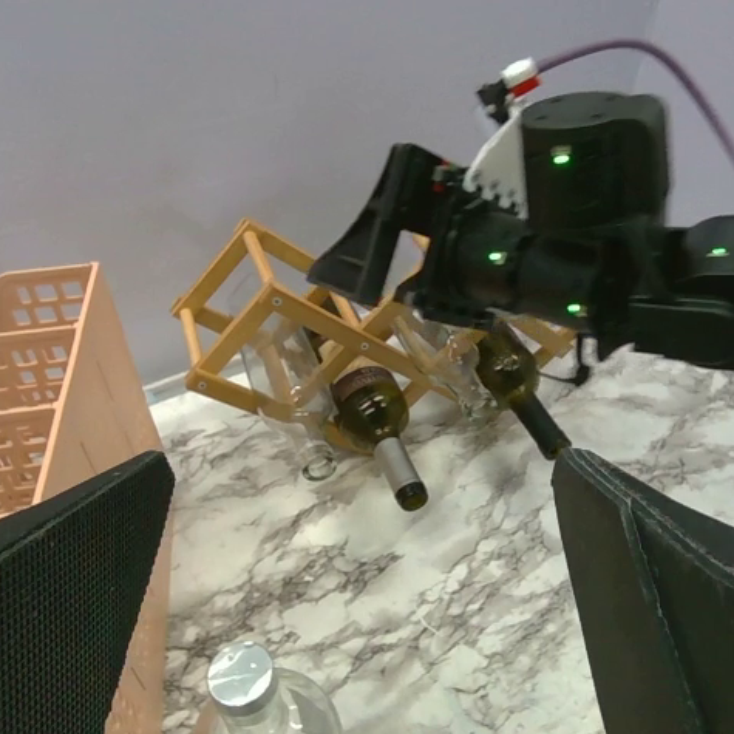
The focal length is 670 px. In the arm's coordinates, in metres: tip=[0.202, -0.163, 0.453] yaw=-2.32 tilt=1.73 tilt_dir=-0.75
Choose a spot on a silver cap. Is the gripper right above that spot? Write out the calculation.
Silver cap: pixel (240, 676)
Going straight down, the gripper lands: below the picture
Gap right in the picture ~ -0.068 m
Gap up in the picture ~ 0.051 m
Picture right, in the arm's axes = (cos(yaw), sin(yaw)) = (cos(-2.32), sin(-2.32)) = (-0.681, -0.732)
Picture up, in the arm's axes = (-sin(yaw), cos(yaw)) = (0.732, -0.681)
Move = gap right * picture right + gap up * picture up = -0.068 * (-0.681, -0.732) + 0.051 * (0.732, -0.681) = (0.084, 0.015) m
Goal = tip + move = (0.202, -0.163) + (0.084, 0.015) = (0.286, -0.148) m
Length of the move = sqrt(0.084**2 + 0.015**2) = 0.085 m
Lined up (within 0.02 m)? 0.085 >= 0.02, so no
